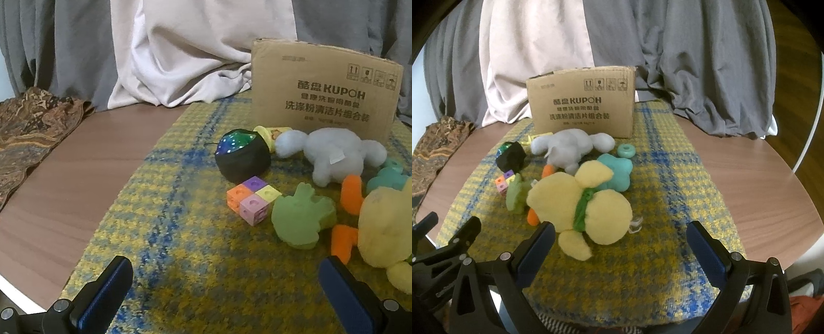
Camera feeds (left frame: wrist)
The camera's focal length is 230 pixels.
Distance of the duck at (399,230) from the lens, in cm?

12.0cm.

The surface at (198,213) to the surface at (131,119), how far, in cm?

36.0cm.

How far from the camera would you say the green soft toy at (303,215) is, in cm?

17.1cm.

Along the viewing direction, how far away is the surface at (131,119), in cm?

50.4cm.

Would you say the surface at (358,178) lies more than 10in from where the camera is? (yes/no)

No.

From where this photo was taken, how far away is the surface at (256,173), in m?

0.238m.

